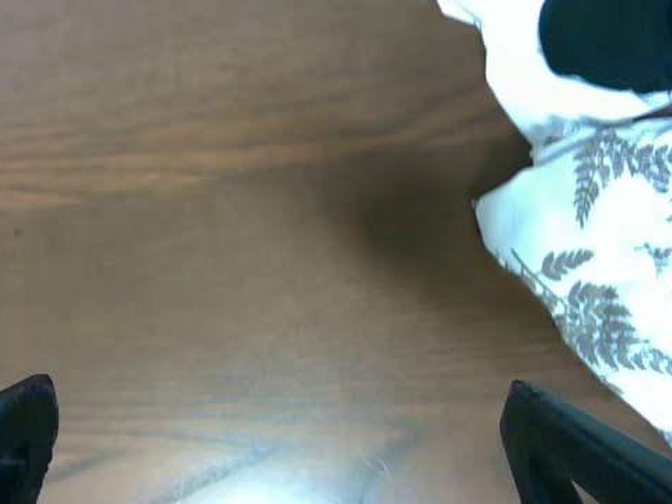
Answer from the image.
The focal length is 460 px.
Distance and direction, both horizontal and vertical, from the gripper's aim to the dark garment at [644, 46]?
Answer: Jog 207mm to the right and 70mm up.
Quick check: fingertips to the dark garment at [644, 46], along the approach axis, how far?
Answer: 211mm.
